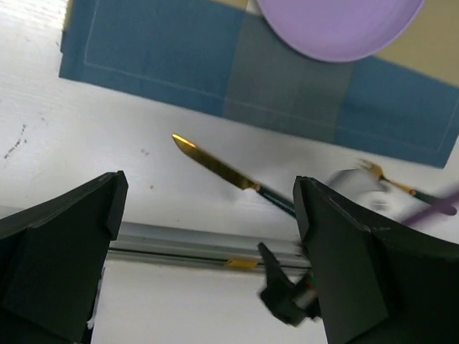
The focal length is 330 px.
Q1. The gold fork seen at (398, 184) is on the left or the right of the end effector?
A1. Right.

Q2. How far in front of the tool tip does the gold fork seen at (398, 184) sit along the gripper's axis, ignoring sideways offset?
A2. 151 millimeters.

